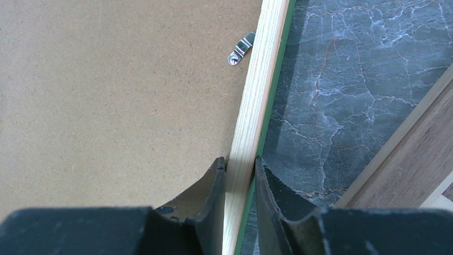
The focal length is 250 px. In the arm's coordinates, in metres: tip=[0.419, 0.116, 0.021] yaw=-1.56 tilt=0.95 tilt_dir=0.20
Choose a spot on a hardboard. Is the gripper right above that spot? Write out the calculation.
Hardboard: at (120, 83)
Where the gripper would land: (241, 162)
Gap right in the picture ≈ -0.092 m
Gap up in the picture ≈ 0.056 m
Picture right, in the arm's axes = (cos(yaw), sin(yaw)) = (cos(-1.56), sin(-1.56)) = (0.011, -1.000)
Picture up, in the arm's axes = (-sin(yaw), cos(yaw)) = (1.000, 0.011)
Move = gap right × picture right + gap up × picture up = -0.092 × (0.011, -1.000) + 0.056 × (1.000, 0.011) = (0.055, 0.093) m
Goal = tip + move = (0.419, 0.116) + (0.055, 0.093) = (0.474, 0.209) m
Distance to move = √(0.055² + 0.093²) = 0.108 m
Lined up (within 0.02 m)? 0.108 ≥ 0.02, so no
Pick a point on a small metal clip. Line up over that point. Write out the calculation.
Small metal clip: at (245, 44)
Where the gripper would land: (241, 162)
Gap right in the picture ≈ 0.003 m
Gap up in the picture ≈ 0.073 m
Picture right, in the arm's axes = (cos(yaw), sin(yaw)) = (cos(-1.56), sin(-1.56)) = (0.011, -1.000)
Picture up, in the arm's axes = (-sin(yaw), cos(yaw)) = (1.000, 0.011)
Move = gap right × picture right + gap up × picture up = 0.003 × (0.011, -1.000) + 0.073 × (1.000, 0.011) = (0.073, -0.002) m
Goal = tip + move = (0.419, 0.116) + (0.073, -0.002) = (0.492, 0.114) m
Distance to move = √(0.073² + (-0.002)²) = 0.073 m
Lined up to begin with (within 0.02 m)? 0.073 ≥ 0.02, so no
